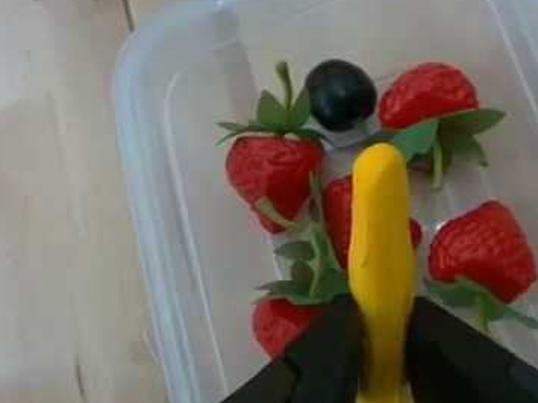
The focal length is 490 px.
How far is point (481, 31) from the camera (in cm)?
21.8
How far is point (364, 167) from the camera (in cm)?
9.8
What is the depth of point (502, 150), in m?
0.206
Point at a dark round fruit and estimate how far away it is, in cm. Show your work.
Position in the image: (338, 82)
Endpoints: (311, 104), (372, 83)
Span in the image = √((372 − 311)² + (104 − 83)²) = 65 px
Real span ≈ 2.6 cm
Distance from the camera = focal length × real span / span in the image = 490 × 2.6 / 65 = 19.6 cm
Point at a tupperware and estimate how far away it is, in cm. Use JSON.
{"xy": [385, 11], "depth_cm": 22.9}
